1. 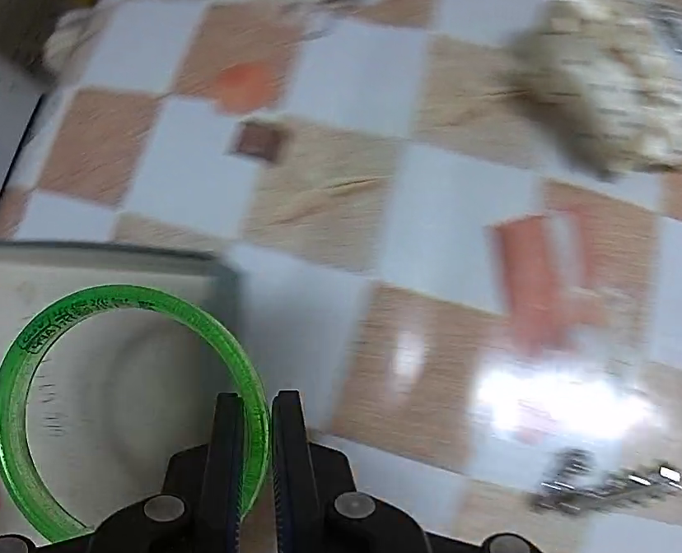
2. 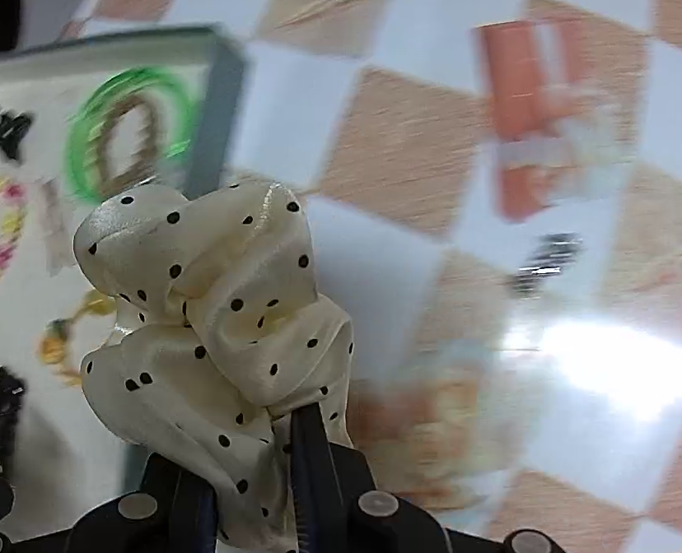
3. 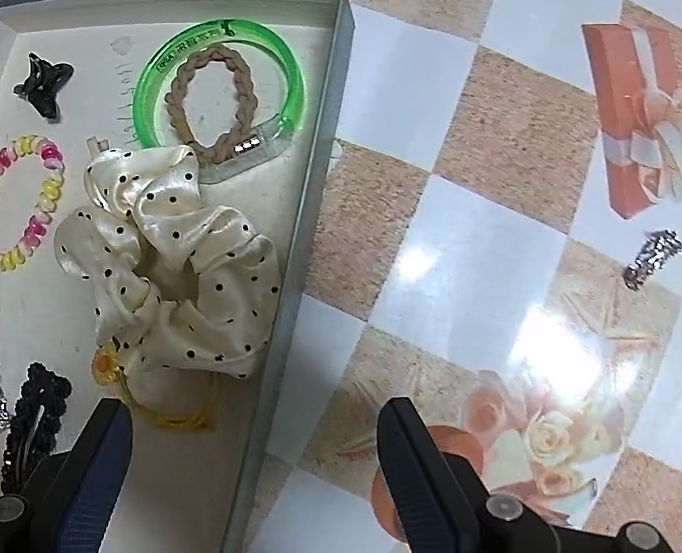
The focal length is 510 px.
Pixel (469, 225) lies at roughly 20.3 cm from the camera.
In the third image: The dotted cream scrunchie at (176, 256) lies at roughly 17.6 cm from the camera.
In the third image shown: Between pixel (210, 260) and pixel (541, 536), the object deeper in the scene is pixel (210, 260).
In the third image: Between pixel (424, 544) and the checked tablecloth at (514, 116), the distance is 17.9 cm.
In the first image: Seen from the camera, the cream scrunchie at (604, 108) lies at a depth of 17.7 cm.
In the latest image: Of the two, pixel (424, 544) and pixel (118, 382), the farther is pixel (118, 382).
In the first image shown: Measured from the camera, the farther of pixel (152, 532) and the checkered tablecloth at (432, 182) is the checkered tablecloth at (432, 182).
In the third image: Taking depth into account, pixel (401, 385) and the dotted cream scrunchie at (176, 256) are 10.2 cm apart.
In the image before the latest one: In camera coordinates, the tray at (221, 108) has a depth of 21.6 cm.
